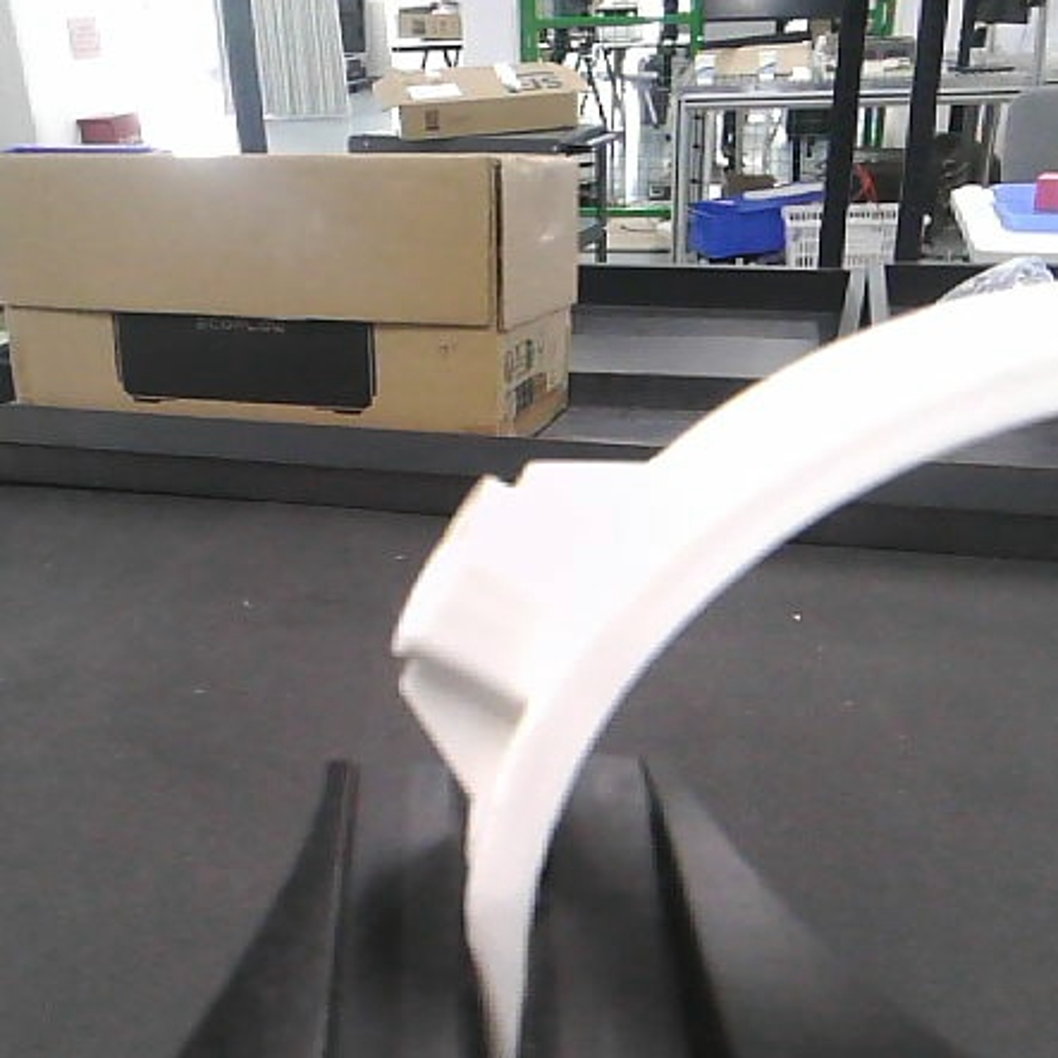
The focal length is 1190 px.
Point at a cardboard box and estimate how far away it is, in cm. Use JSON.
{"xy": [392, 290], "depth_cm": 94.5}
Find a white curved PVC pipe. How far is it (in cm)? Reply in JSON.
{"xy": [562, 576], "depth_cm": 9.3}
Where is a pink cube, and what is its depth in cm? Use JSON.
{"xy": [1056, 187], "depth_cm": 196.5}
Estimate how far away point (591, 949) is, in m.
0.084
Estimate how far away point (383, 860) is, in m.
0.092
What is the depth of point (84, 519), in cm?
102.9
